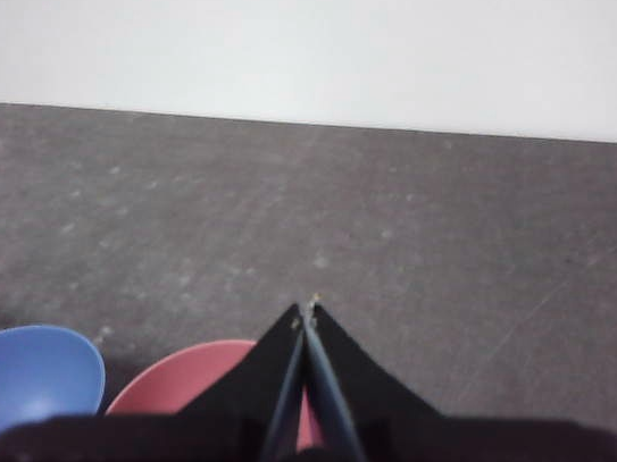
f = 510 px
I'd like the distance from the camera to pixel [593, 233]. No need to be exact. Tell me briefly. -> Pixel [593, 233] sits about 22 inches away.
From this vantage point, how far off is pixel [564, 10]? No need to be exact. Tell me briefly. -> Approximately 26 inches.
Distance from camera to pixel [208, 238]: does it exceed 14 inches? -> yes
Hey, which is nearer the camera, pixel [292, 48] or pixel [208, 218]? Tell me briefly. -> Pixel [208, 218] is in front.
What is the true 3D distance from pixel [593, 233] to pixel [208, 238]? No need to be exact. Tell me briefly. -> Straight line: 17 inches.
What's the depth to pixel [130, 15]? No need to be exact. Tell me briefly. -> Depth: 32 inches.
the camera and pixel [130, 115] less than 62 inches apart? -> yes
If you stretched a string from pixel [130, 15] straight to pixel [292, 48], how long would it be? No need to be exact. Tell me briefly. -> Somewhere around 11 inches.
